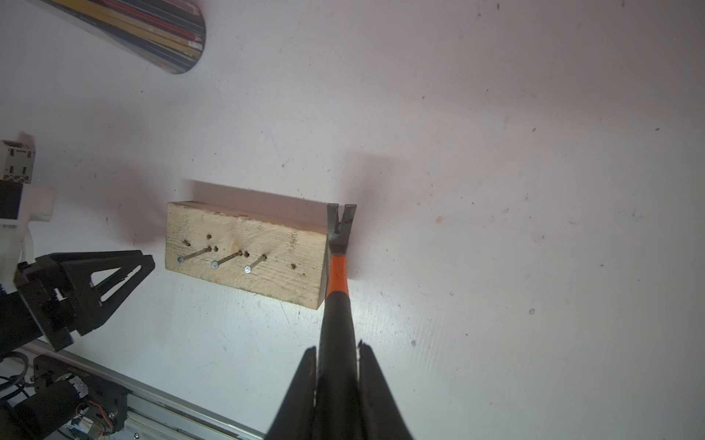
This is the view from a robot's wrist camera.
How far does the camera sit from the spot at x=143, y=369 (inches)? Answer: 15 inches
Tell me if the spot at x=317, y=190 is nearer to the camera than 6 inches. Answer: nope
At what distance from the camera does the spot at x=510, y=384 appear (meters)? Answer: 0.27 meters
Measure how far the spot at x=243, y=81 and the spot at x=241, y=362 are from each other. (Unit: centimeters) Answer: 35 centimeters
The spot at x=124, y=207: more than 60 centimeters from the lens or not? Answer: nope
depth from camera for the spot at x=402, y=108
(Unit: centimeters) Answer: 26 centimeters
